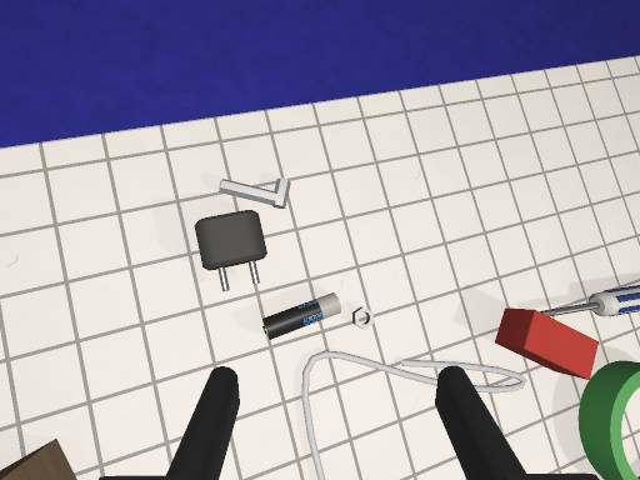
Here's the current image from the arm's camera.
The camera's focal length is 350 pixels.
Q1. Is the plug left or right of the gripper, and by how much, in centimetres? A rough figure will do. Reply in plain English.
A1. Should be 6 cm to the left.

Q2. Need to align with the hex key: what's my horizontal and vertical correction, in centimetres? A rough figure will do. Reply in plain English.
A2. Move the gripper 5 cm to the left and 4 cm up.

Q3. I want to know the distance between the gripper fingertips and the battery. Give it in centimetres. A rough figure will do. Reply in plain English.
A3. About 11 cm straight-line.

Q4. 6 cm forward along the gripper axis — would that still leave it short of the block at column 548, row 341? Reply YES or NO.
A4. YES

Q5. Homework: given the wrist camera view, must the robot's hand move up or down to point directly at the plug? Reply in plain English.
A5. Go up to aim at the plug.

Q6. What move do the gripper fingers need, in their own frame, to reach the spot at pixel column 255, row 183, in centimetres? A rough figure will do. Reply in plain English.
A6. It's 5 cm to the left, 4 cm up and 15 cm forward.

